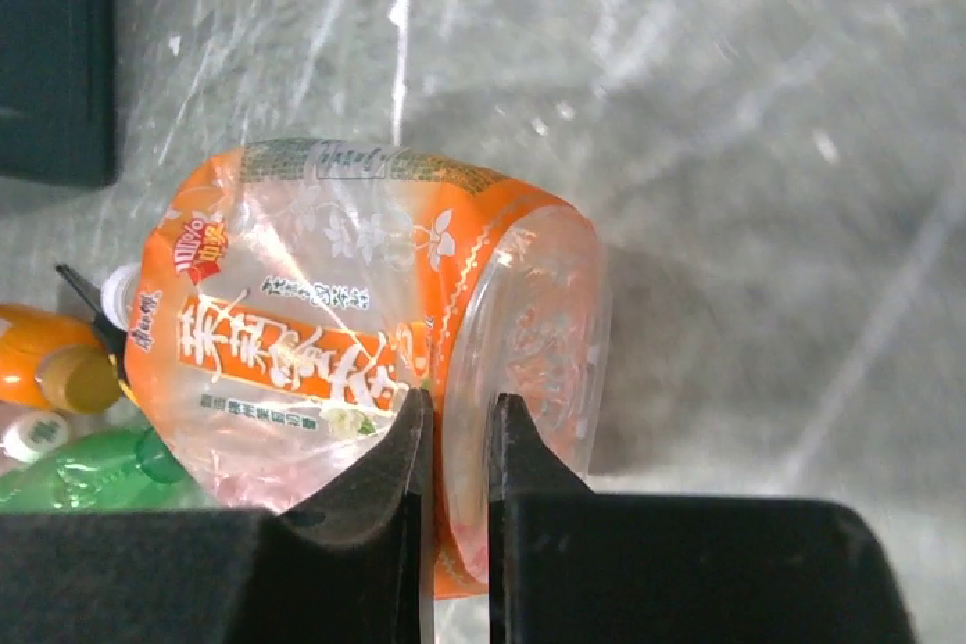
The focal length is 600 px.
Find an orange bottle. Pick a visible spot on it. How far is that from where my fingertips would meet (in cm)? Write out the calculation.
Where the fingertips would meet: at (476, 406), depth ~ 14.9 cm
Orange bottle: at (24, 353), depth ~ 35.8 cm
Ahead = object depth - fingertip depth = 35.8 - 14.9 = 20.9 cm
Right of the fingertips ~ -28.0 cm
Down from the fingertips ~ -0.5 cm
Total distance = sqrt(ahead**2 + right**2 + down**2) = sqrt(20.9**2 + (-28.0)**2 + (-0.5)**2) = 34.9 cm
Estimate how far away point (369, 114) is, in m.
0.26
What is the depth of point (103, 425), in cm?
40.5
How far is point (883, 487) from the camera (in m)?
0.16
